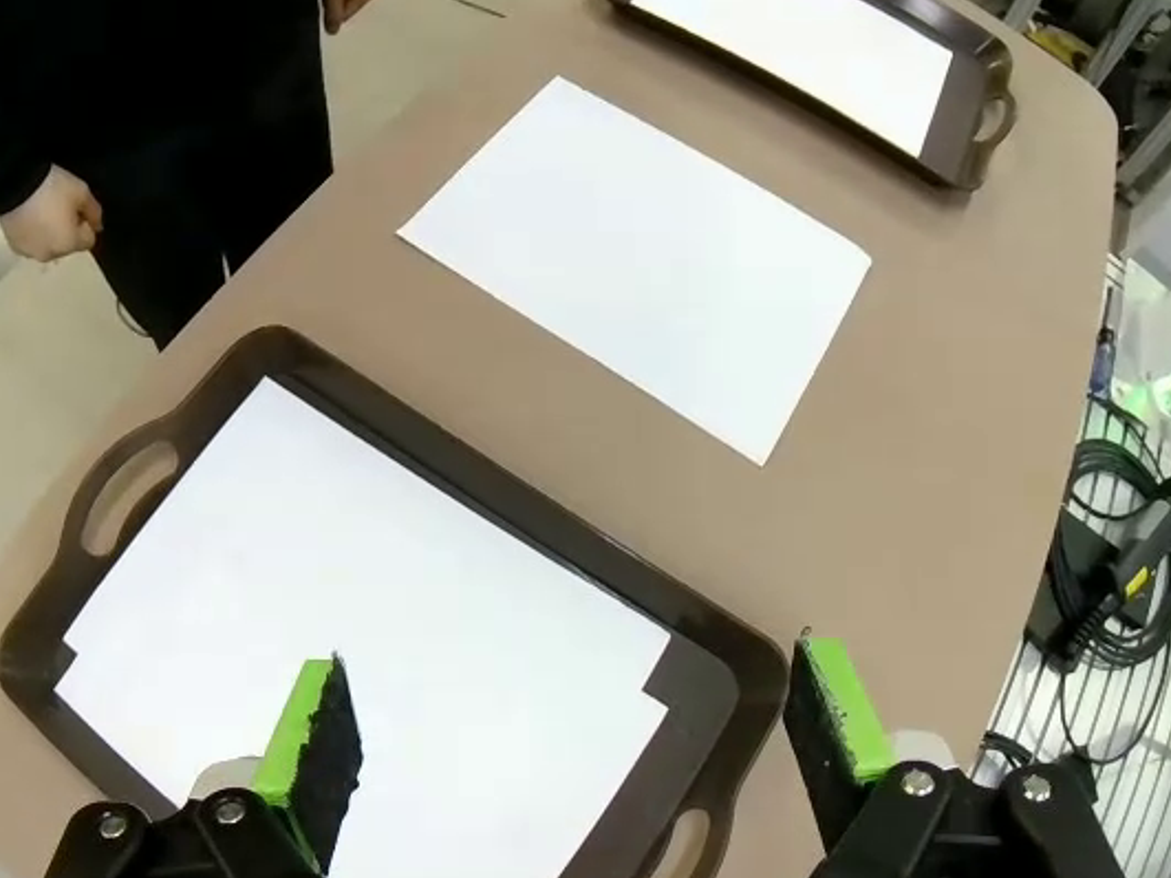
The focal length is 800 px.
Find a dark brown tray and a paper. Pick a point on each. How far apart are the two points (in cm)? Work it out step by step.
Dark brown tray: at (953, 159), depth ≈ 63.1 cm
Paper: at (708, 292), depth ≈ 55.3 cm
Offset in the image plane ≈ 30.0 cm
Depth offset = 63.1 − 55.3 = 7.8 cm
Straight-line distance = √(offset in the image plane² + depth offset²) = √(30.0² + 7.8²) = 31.0 cm
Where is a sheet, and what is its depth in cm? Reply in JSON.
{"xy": [296, 545], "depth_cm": 45.3}
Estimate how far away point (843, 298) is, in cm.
56.2
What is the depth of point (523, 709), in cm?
42.7
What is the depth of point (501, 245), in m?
0.553
